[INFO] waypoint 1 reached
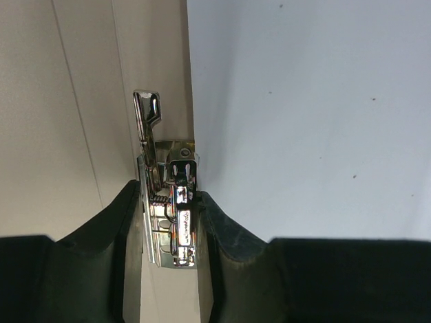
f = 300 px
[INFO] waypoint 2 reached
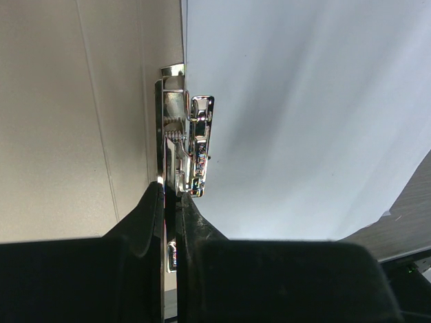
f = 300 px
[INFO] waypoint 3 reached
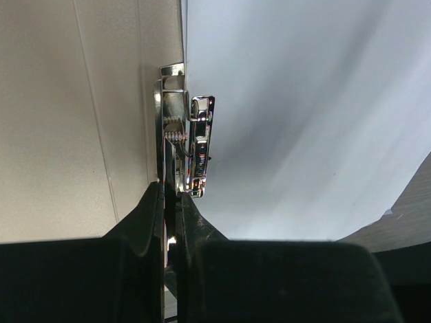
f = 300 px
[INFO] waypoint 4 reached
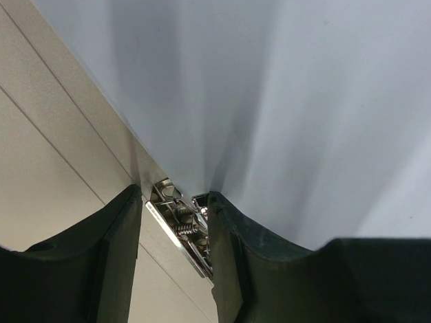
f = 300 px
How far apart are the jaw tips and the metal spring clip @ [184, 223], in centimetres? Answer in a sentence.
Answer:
The metal spring clip @ [184, 223] sits 2 cm from the gripper's fingertips.
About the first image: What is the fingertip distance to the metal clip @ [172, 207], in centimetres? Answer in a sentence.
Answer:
The distance separating the metal clip @ [172, 207] from the fingertips is 1 cm.
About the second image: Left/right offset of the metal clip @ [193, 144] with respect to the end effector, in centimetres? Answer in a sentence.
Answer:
Laterally, the metal clip @ [193, 144] lies away from the gripper tips by 1 cm right.
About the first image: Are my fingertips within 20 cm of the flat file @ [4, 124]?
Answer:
Yep.
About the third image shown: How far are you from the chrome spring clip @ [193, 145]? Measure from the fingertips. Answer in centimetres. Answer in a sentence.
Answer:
The chrome spring clip @ [193, 145] lies roughly 3 cm from the fingertips.
